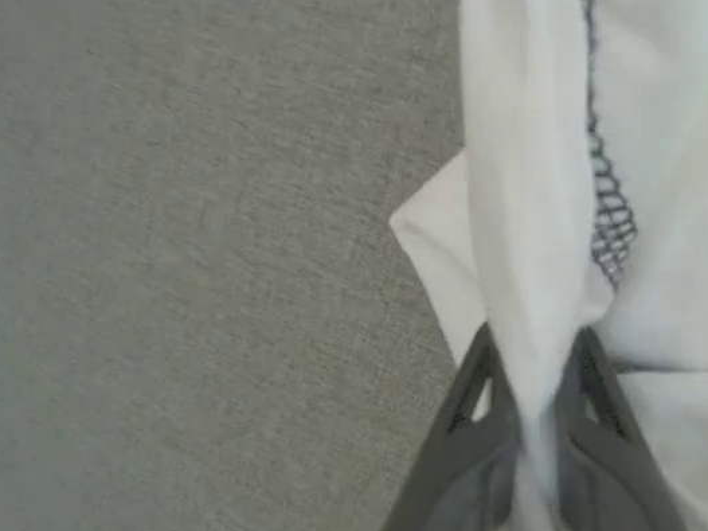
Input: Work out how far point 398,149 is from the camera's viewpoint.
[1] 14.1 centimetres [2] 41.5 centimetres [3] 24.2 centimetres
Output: [1] 14.1 centimetres
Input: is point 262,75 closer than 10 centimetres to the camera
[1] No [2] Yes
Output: [1] No
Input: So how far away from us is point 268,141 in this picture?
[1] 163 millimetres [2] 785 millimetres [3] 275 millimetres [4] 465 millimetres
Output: [1] 163 millimetres
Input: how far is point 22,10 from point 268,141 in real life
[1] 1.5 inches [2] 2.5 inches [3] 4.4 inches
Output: [3] 4.4 inches
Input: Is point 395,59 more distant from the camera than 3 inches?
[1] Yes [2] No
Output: [1] Yes
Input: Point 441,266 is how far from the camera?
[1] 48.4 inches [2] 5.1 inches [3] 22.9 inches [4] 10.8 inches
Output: [2] 5.1 inches
